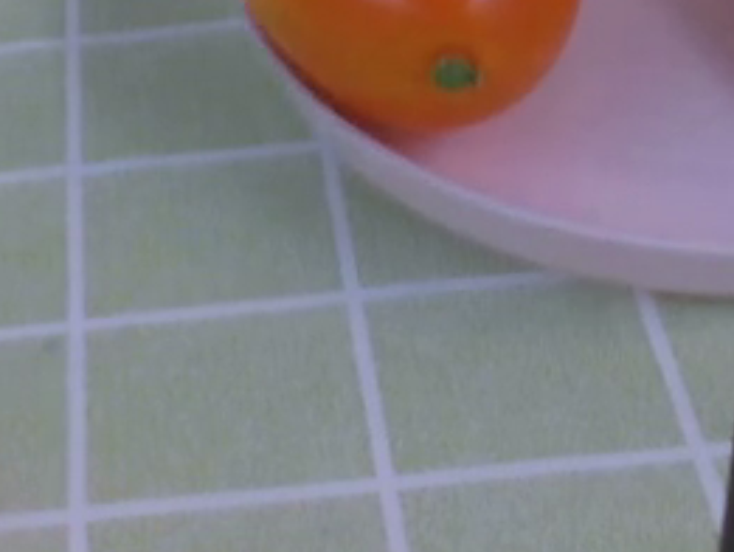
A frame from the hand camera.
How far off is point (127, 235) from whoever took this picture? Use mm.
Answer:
I'd estimate 307 mm.
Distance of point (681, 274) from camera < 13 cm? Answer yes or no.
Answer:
no
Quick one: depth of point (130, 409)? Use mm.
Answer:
Close to 279 mm.
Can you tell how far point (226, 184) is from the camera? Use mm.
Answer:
315 mm or so.
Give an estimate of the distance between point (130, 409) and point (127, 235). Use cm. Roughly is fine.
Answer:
They're about 4 cm apart.
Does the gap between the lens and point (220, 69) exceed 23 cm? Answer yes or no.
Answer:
yes
